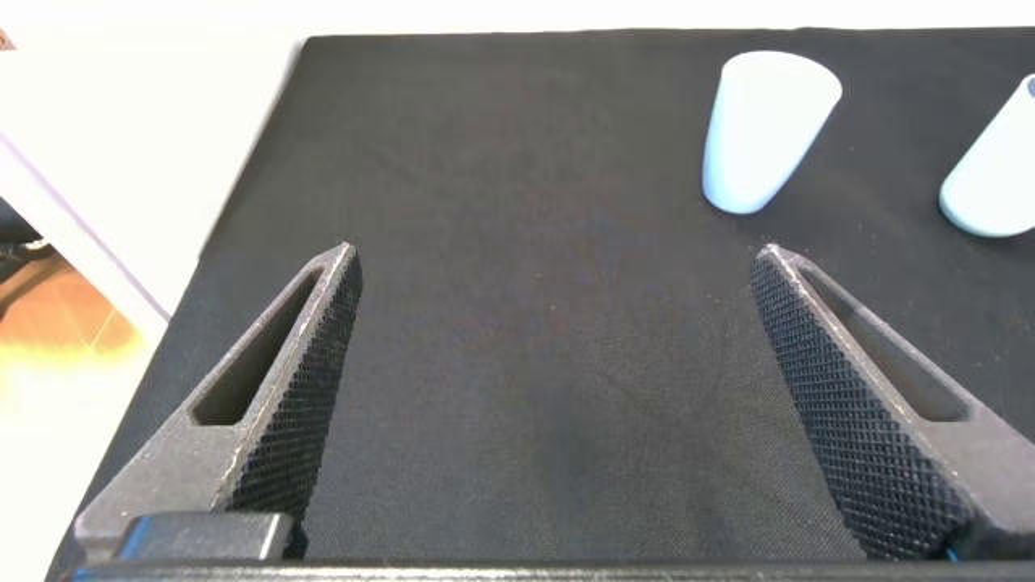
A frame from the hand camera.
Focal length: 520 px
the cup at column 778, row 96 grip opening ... 7.2cm.
